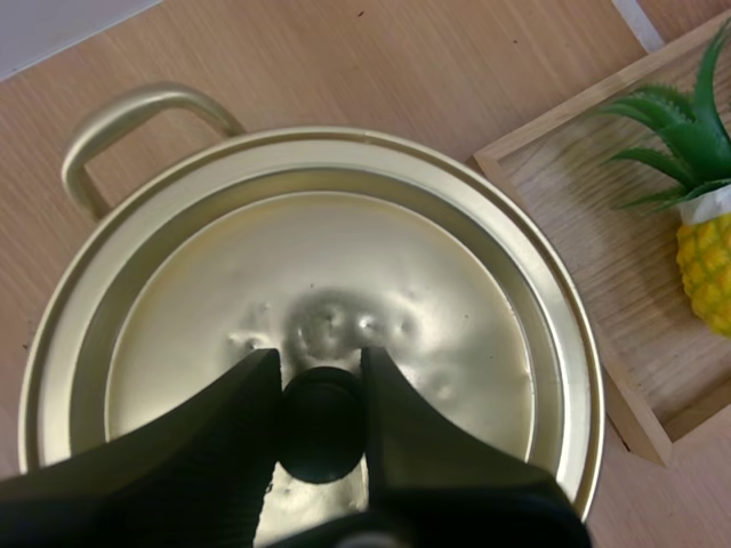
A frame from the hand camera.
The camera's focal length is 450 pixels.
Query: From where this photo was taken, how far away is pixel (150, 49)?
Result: 21.7 cm.
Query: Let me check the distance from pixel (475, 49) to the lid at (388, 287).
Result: 15.6 cm.
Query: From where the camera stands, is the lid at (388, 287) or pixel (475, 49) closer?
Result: The lid at (388, 287).
